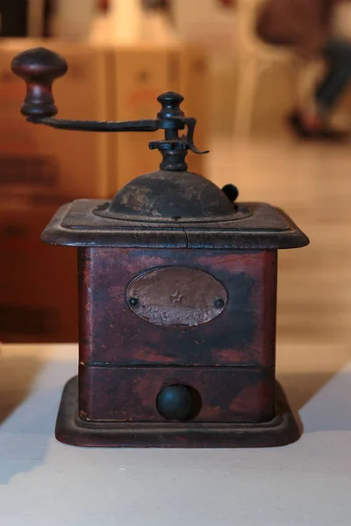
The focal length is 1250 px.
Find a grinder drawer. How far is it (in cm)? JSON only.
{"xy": [175, 394], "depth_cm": 67.8}
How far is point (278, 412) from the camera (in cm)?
71.3
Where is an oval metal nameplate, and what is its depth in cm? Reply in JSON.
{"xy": [176, 296], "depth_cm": 67.1}
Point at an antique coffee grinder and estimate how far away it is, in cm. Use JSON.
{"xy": [167, 297], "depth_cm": 67.2}
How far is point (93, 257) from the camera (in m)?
0.670
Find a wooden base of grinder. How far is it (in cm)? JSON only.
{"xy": [173, 430], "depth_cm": 68.6}
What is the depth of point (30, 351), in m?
0.850
